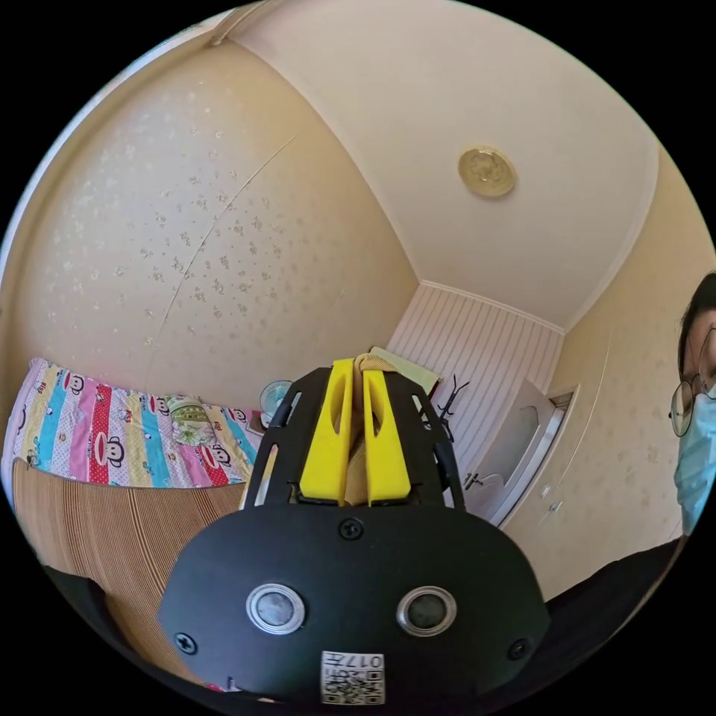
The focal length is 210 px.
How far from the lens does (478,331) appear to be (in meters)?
2.358

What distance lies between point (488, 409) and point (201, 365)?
2748mm

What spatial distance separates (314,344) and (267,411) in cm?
75.4

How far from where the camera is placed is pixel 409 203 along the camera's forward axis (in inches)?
62.46

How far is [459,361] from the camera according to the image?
7.806ft

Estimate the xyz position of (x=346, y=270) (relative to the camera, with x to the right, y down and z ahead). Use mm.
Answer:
(-146, -872, 1846)

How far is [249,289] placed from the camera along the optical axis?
1.279 metres

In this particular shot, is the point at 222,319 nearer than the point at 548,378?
Yes

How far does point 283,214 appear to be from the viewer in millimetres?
1185

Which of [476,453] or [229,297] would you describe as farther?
[476,453]

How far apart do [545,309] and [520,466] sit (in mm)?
1776

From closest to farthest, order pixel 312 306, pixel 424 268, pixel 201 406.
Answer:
1. pixel 201 406
2. pixel 312 306
3. pixel 424 268

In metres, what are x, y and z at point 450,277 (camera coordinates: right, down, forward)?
(1.132, -1.102, 2.429)

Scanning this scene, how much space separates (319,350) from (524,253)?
2.161m

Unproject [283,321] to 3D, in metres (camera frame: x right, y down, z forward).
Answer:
(-0.632, -0.343, 1.603)

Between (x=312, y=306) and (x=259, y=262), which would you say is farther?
(x=312, y=306)

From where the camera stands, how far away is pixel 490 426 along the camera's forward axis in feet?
6.683

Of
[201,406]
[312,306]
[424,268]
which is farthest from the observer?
[424,268]

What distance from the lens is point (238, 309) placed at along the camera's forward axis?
128.1 centimetres

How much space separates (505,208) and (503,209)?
16mm

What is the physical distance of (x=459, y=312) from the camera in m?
2.531

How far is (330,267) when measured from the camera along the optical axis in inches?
67.08

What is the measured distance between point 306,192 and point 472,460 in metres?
3.012
